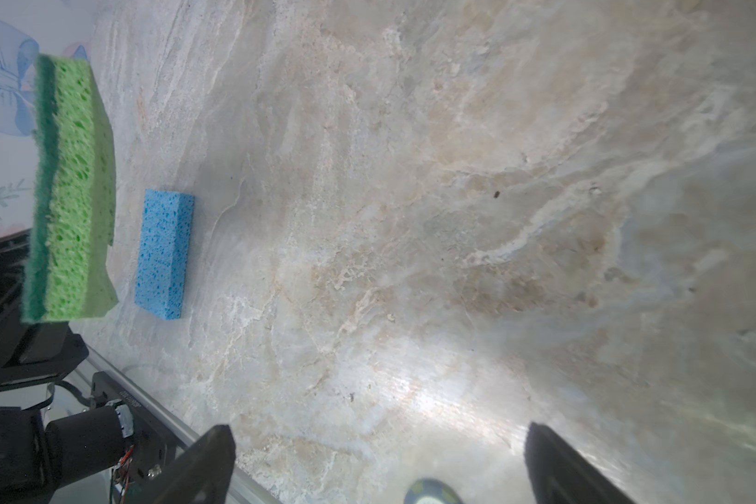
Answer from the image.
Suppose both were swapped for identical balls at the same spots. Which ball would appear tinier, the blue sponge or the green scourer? the blue sponge
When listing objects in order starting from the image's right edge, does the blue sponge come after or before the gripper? after
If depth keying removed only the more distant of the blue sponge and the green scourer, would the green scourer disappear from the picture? no
